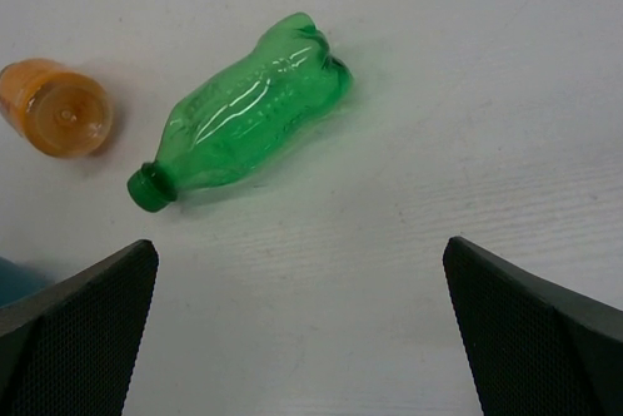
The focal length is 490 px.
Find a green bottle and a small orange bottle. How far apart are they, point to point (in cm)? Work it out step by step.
Green bottle: pixel (252, 115), depth ~ 29.4 cm
Small orange bottle: pixel (54, 107), depth ~ 33.9 cm
Difference across the image ~ 14.3 cm
Depth difference = 33.9 - 29.4 = 4.5 cm
Total distance = sqrt(difference across the image**2 + depth difference**2) = sqrt(14.3**2 + 4.5**2) = 15.0 cm
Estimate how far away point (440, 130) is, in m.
0.293
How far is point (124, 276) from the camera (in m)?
0.123
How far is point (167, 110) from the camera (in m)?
0.377
